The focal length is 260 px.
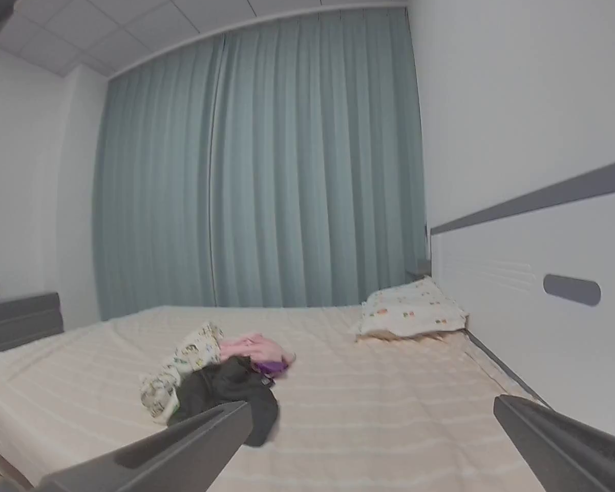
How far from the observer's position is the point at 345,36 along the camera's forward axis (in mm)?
1952

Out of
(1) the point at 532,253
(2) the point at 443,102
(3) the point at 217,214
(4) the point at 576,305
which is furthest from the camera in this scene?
(3) the point at 217,214

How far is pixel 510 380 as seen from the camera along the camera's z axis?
1.511 ft

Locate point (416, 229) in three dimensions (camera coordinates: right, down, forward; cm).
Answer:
(78.9, -12.8, 183.1)

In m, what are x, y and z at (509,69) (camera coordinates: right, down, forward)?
(0.463, -0.452, 0.467)

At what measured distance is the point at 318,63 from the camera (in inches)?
78.92

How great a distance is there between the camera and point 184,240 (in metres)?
2.29

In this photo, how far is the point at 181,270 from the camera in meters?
2.29

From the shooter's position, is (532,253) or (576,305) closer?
(576,305)

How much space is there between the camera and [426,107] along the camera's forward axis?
1533mm

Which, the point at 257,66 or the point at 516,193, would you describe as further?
the point at 257,66

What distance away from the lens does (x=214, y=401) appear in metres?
0.55

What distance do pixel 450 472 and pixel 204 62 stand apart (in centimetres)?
316.5

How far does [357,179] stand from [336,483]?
73.07 inches

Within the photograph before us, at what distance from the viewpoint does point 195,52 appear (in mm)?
2328

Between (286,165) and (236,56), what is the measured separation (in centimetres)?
124.4

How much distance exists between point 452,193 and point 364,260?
0.94 meters

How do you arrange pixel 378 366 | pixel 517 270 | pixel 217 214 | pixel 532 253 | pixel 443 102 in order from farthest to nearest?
pixel 217 214
pixel 443 102
pixel 378 366
pixel 517 270
pixel 532 253

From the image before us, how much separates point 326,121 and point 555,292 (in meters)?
1.97

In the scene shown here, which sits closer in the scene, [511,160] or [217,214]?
[511,160]

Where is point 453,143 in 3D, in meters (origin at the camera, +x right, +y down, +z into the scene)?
(0.616, -0.462, 1.009)

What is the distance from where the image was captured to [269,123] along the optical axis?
2.10 m

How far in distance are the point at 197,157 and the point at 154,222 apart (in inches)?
28.10
